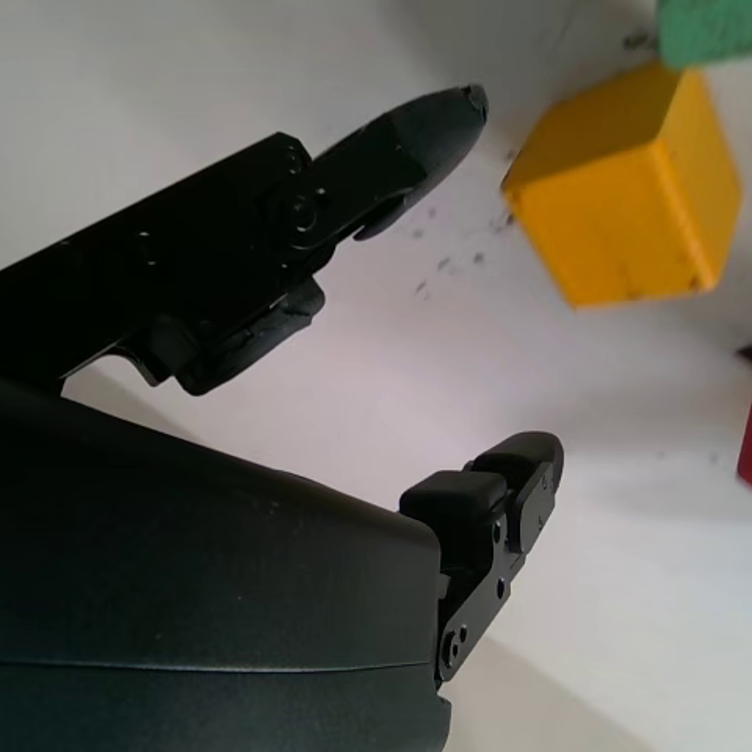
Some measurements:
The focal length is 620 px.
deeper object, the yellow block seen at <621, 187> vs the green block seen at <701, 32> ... The yellow block
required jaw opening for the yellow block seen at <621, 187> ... 6 centimetres
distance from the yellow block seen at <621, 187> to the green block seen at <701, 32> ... 4 centimetres
